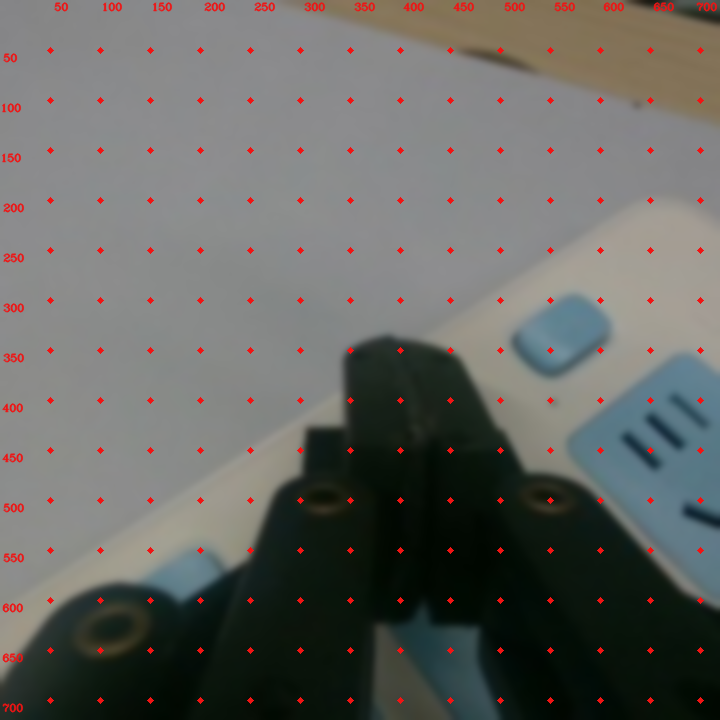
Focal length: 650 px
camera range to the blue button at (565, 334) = 5 inches
